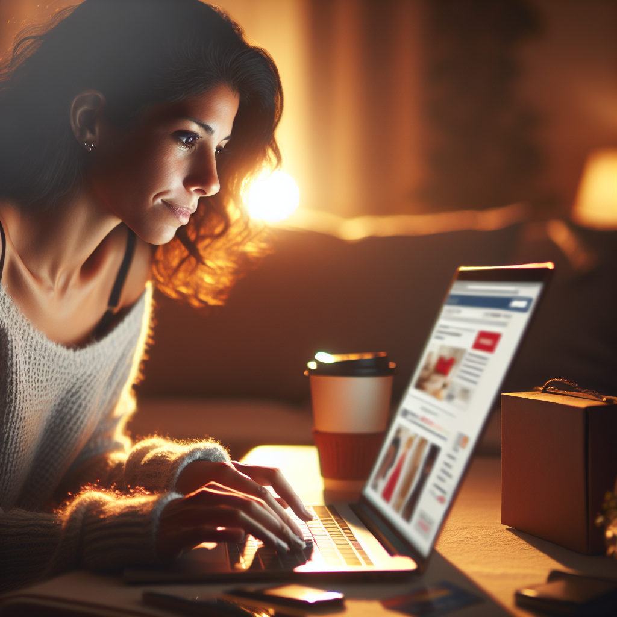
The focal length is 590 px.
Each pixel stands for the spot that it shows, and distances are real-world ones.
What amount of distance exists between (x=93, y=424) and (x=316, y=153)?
8.06ft

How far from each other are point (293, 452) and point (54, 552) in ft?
1.63

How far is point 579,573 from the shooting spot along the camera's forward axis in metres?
0.49

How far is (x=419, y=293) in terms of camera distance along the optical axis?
1.64m

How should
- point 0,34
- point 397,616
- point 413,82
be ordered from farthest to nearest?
1. point 413,82
2. point 0,34
3. point 397,616

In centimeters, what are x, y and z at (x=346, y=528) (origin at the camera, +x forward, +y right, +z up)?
(62, 4, -23)

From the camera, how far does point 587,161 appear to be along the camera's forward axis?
9.95 ft

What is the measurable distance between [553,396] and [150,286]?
0.85m

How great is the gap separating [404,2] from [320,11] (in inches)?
18.2

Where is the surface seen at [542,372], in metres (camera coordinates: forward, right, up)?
(1.54, 0.61, -0.17)

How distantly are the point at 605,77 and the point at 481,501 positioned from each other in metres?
3.15

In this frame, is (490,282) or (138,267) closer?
(490,282)

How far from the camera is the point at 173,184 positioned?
3.05 feet

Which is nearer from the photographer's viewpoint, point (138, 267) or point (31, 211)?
point (31, 211)

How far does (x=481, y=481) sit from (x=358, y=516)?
0.82 feet

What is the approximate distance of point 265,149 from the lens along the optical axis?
3.93ft

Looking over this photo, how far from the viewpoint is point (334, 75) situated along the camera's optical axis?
3.24m

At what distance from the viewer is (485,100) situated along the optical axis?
124 inches

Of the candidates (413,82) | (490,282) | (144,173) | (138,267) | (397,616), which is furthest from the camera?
(413,82)

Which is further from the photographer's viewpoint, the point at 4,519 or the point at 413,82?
the point at 413,82

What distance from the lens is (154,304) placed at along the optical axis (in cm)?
162

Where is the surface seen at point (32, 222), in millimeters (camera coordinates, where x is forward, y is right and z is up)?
(981, -456, 143)

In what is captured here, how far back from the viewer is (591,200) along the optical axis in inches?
111
